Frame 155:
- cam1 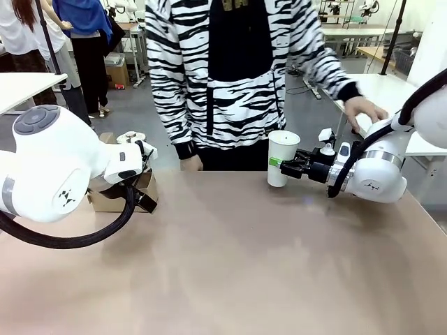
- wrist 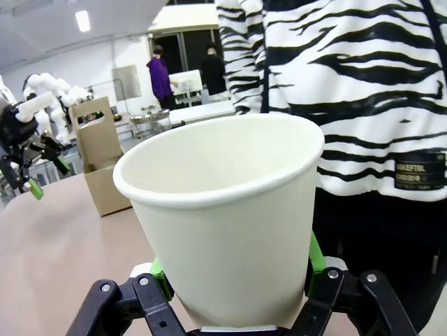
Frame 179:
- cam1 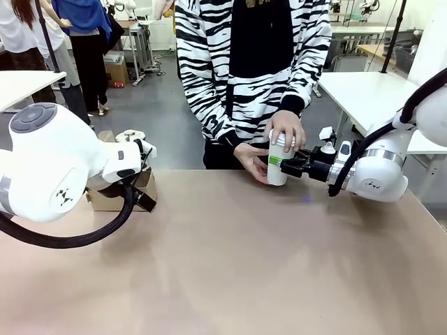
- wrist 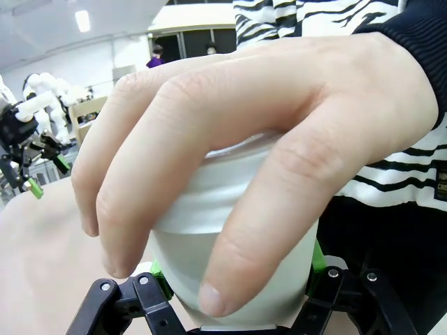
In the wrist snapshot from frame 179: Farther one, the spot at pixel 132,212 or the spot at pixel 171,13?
spot at pixel 171,13

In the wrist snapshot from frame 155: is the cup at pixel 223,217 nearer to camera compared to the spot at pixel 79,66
yep

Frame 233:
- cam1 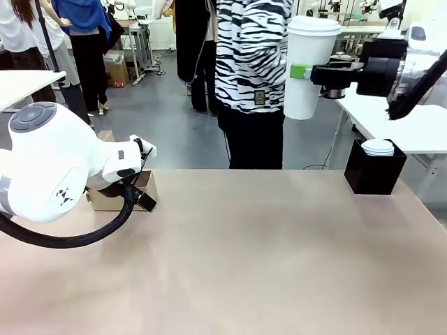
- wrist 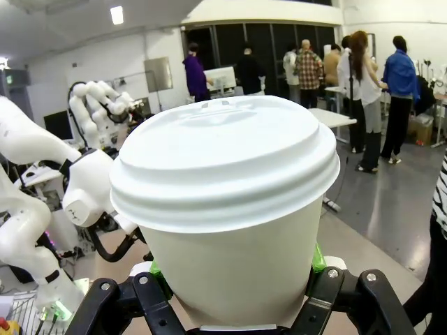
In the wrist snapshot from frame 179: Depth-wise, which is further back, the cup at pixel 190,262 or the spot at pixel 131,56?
spot at pixel 131,56

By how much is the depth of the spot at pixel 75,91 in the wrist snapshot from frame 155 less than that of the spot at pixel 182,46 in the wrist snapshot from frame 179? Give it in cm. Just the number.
418.9

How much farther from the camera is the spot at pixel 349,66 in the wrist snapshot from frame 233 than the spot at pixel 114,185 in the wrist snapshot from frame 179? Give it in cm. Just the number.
244.8

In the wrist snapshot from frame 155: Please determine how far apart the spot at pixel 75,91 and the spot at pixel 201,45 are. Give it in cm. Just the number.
520.7

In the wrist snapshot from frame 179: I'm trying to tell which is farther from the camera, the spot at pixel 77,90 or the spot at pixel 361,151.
spot at pixel 77,90

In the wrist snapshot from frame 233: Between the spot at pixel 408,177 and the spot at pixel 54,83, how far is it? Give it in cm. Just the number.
723.4

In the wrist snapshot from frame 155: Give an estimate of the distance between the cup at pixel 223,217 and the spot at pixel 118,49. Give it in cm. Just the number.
678.0

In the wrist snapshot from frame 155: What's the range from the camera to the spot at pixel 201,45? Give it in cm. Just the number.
629.9

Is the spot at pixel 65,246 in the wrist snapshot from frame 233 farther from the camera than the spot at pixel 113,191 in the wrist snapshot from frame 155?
yep

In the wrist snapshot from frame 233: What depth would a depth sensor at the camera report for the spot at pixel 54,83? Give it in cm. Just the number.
504.1

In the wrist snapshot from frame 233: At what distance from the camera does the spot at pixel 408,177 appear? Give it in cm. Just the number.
252.2

